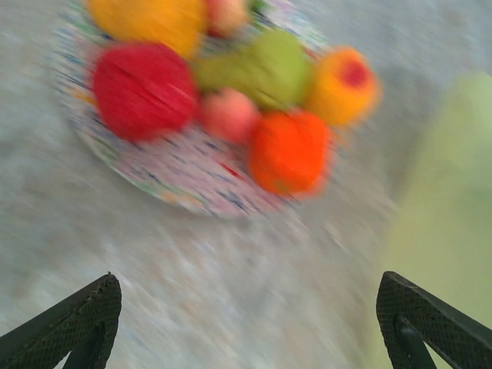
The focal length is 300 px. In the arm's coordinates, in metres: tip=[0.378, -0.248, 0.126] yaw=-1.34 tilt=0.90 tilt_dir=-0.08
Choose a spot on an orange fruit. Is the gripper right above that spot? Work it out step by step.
Orange fruit: at (288, 150)
Spot straight below the gripper: (184, 295)
Gap right in the picture ≈ 0.052 m
Gap up in the picture ≈ 0.087 m
Picture right, in the arm's axes = (cos(yaw), sin(yaw)) = (cos(-1.34), sin(-1.34)) = (0.229, -0.973)
Picture up, in the arm's axes = (-sin(yaw), cos(yaw)) = (0.973, 0.229)
Move = gap right × picture right + gap up × picture up = 0.052 × (0.229, -0.973) + 0.087 × (0.973, 0.229) = (0.097, -0.031) m
New position = tip + move = (0.378, -0.248) + (0.097, -0.031) = (0.475, -0.279) m
Length of the move = √(0.097² + (-0.031)²) = 0.102 m
Lined up (within 0.02 m)? 0.102 ≥ 0.02, so no
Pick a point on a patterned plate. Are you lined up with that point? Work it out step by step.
Patterned plate: at (177, 181)
Spot straight below the gripper: (184, 295)
Gap right in the picture ≈ -0.012 m
Gap up in the picture ≈ 0.078 m
Picture right, in the arm's axes = (cos(yaw), sin(yaw)) = (cos(-1.34), sin(-1.34)) = (0.229, -0.973)
Picture up, in the arm's axes = (-sin(yaw), cos(yaw)) = (0.973, 0.229)
Move = gap right × picture right + gap up × picture up = -0.012 × (0.229, -0.973) + 0.078 × (0.973, 0.229) = (0.073, 0.030) m
New position = tip + move = (0.378, -0.248) + (0.073, 0.030) = (0.451, -0.218) m
Length of the move = √(0.073² + 0.030²) = 0.079 m
Lined up (within 0.02 m)? 0.079 ≥ 0.02, so no
